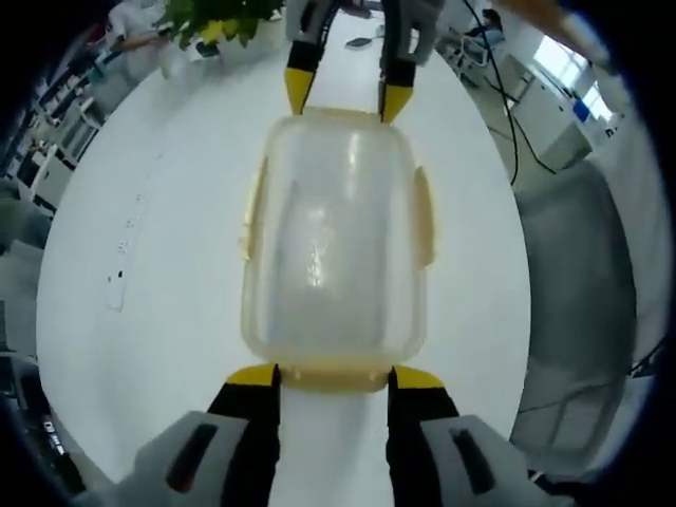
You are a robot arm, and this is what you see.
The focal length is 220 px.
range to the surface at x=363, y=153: 18.8 cm
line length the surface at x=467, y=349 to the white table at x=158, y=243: 39.5 cm
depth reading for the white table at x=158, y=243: 22.3 cm
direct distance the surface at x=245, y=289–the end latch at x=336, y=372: 14.2 cm
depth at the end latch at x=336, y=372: 10.5 cm
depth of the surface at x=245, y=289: 21.0 cm
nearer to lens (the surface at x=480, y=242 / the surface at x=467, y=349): the surface at x=467, y=349
